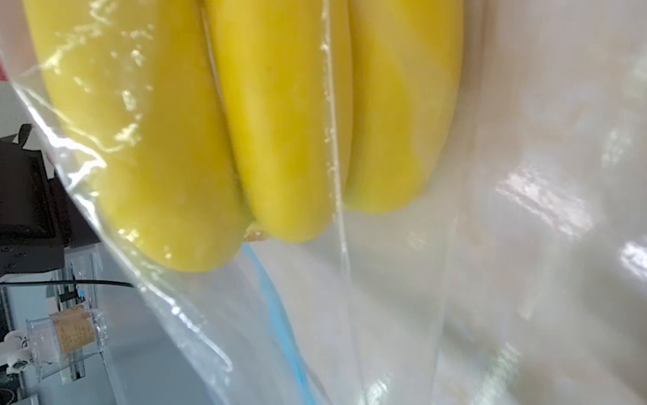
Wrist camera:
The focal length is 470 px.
* **farther item, pixel 66,217 vs pixel 391,180:** pixel 66,217
* **pixel 304,119 distance from pixel 66,87 (cm):** 4.5
* **camera-to-pixel 304,119 distance (cm):** 9.9
* **pixel 254,97 distance from lens (cm):** 9.6
* **more remote of pixel 22,250 and pixel 234,155:** pixel 22,250
* **pixel 66,87 distance from viewpoint (cm):** 9.2
